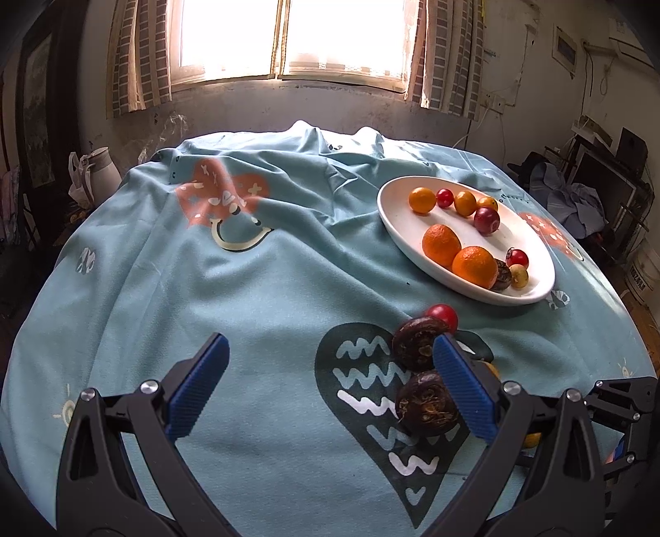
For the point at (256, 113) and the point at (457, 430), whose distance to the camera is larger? The point at (256, 113)
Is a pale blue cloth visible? Yes
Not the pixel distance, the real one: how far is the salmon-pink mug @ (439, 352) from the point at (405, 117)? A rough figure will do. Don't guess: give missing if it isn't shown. missing
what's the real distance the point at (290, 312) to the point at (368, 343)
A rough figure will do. 0.07 m
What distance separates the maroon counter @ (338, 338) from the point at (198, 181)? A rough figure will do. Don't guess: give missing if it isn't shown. missing
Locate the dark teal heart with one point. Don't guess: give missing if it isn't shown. (371, 413)
